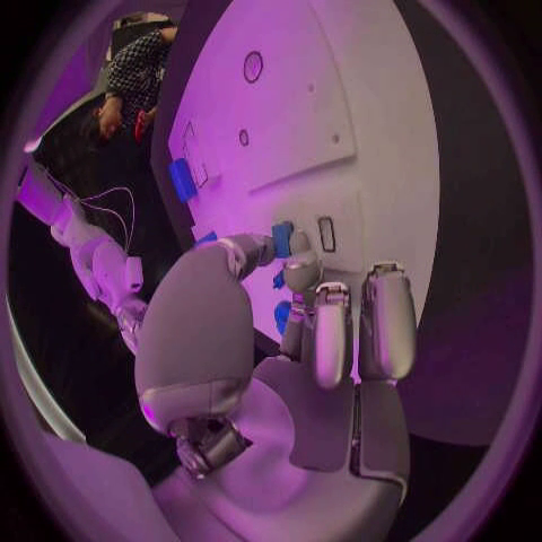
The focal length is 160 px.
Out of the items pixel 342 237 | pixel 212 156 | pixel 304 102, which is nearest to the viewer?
pixel 304 102

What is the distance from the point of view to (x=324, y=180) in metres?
0.098

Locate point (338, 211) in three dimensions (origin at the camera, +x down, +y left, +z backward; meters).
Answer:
(-0.033, -0.046, -0.099)

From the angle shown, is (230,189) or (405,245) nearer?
(405,245)

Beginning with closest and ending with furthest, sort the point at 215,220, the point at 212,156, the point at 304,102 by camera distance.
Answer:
1. the point at 304,102
2. the point at 212,156
3. the point at 215,220

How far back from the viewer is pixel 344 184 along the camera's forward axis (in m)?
0.090

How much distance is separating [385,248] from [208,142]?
0.667 ft

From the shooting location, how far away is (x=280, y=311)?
0.665 ft

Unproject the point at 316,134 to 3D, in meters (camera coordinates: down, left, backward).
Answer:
(-0.070, -0.028, -0.082)

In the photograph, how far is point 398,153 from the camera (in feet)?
0.198

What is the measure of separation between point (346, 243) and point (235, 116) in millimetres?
133

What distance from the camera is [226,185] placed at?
0.173m

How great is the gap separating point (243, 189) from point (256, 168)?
34 mm

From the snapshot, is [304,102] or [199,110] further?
[199,110]

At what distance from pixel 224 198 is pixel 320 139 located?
0.144m

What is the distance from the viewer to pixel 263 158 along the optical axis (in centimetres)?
11.7

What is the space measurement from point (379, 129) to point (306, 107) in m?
0.047

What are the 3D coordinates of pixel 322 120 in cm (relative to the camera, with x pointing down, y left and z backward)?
(-7.5, -3.1, -7.5)

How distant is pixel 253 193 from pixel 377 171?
4.56 inches

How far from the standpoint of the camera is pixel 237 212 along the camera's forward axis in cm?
18.3

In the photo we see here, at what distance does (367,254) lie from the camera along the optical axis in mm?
101

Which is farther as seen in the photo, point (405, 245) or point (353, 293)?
point (353, 293)

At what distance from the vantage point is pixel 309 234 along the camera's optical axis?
0.402ft
